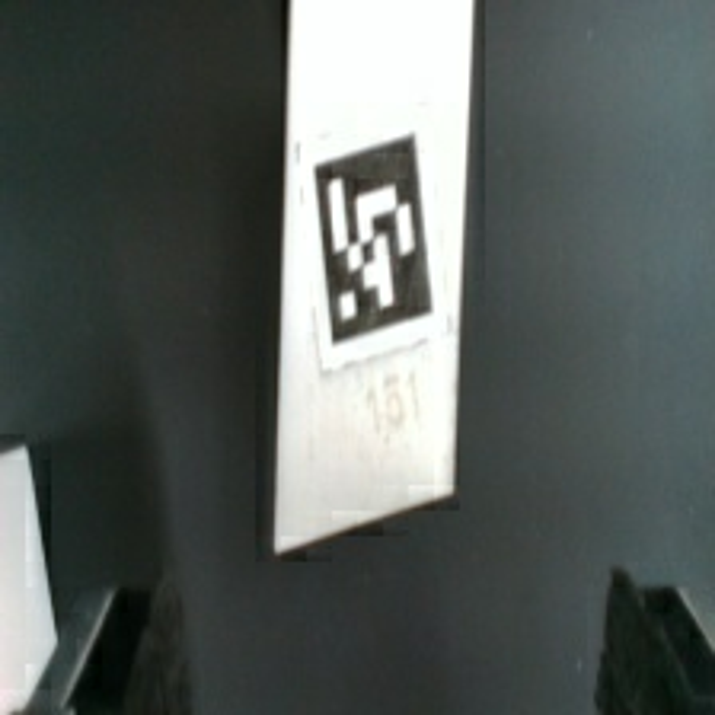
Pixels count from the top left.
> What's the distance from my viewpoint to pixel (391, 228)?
About 98 millimeters.
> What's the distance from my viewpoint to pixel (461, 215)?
About 97 millimeters.
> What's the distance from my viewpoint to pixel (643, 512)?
About 132 millimeters.
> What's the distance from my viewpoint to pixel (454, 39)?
About 96 millimeters.
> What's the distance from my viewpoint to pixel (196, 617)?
About 136 millimeters.
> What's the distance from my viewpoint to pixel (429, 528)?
About 134 millimeters.
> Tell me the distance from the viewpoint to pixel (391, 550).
About 134 millimeters.
